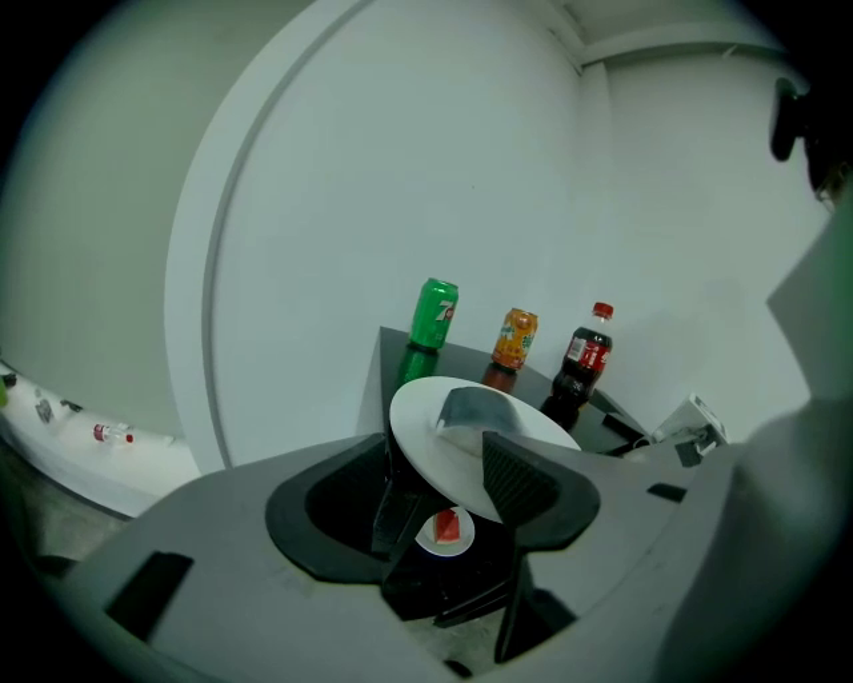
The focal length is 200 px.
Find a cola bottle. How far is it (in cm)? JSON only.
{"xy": [588, 354], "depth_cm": 23.5}
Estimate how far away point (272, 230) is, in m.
0.278
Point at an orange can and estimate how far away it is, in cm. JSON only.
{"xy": [520, 323], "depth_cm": 35.3}
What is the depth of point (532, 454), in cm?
6.4
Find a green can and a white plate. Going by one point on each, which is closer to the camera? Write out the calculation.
Green can: pixel (440, 298), depth ≈ 31.5 cm
White plate: pixel (455, 472), depth ≈ 9.4 cm
Depths: 9.4 < 31.5
Closer to the camera: white plate
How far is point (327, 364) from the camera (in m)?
0.398
